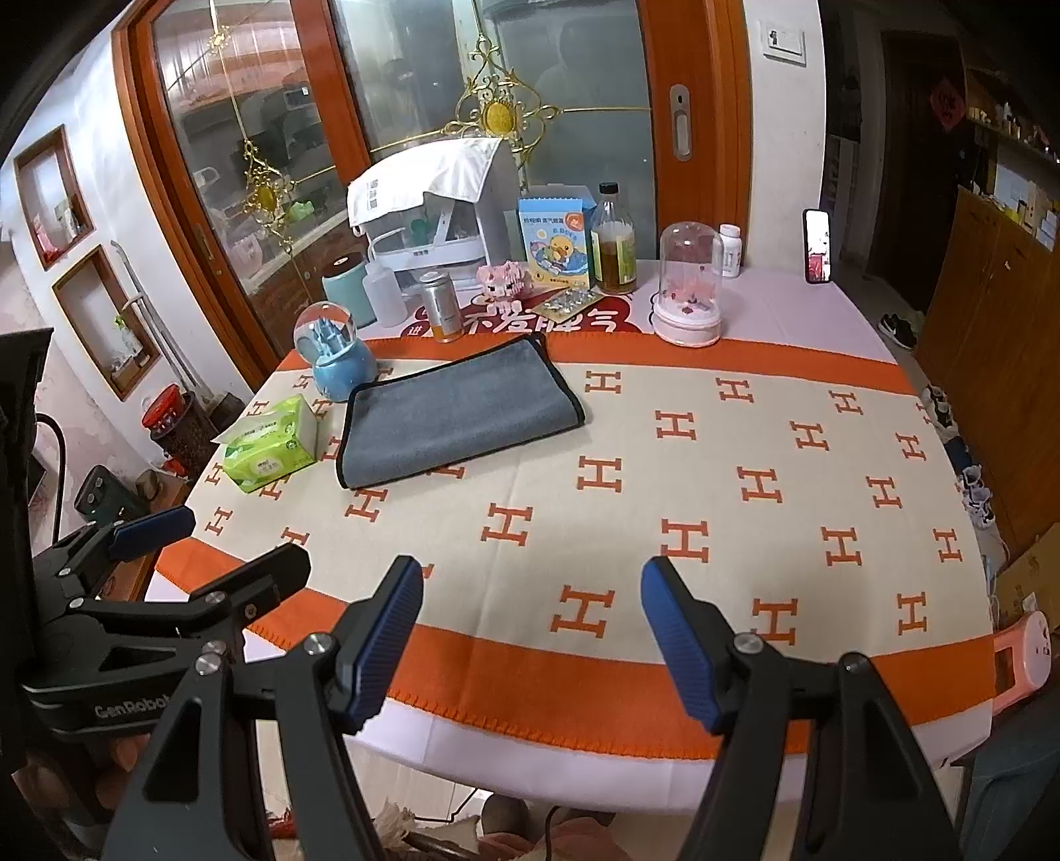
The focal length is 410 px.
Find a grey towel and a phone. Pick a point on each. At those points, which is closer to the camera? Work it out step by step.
Grey towel: pixel (498, 399), depth ≈ 50.1 cm
Phone: pixel (815, 219), depth ≈ 55.8 cm
Comparison: 50.1 < 55.8
Closer to the camera: grey towel
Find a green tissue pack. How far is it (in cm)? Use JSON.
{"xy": [273, 444], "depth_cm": 45.3}
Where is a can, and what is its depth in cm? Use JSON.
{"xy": [436, 285], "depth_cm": 56.5}
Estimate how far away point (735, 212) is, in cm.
62.3
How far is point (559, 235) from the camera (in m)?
0.623
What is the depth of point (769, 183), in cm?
55.3
